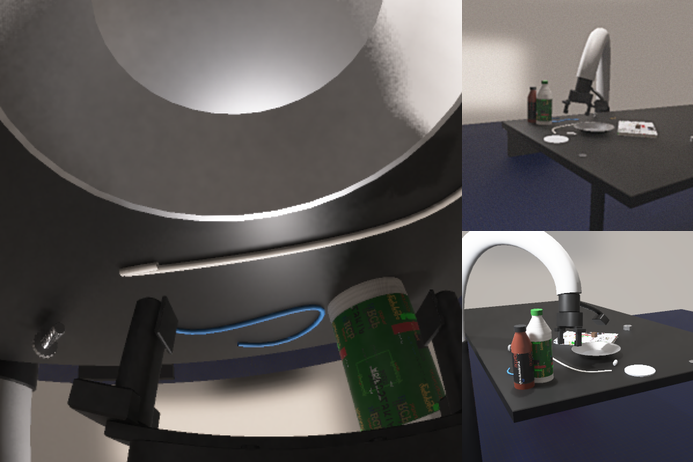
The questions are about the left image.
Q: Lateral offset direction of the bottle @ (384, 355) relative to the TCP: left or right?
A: right
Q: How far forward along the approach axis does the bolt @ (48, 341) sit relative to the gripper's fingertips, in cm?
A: around 1.8 centimetres
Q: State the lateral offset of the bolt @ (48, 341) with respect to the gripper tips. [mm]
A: 196 millimetres to the left
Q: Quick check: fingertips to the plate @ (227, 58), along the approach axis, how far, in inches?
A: around 1.4 inches
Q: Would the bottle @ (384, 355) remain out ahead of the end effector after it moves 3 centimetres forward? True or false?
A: false
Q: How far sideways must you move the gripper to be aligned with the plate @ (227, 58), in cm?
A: 2.5 centimetres to the left
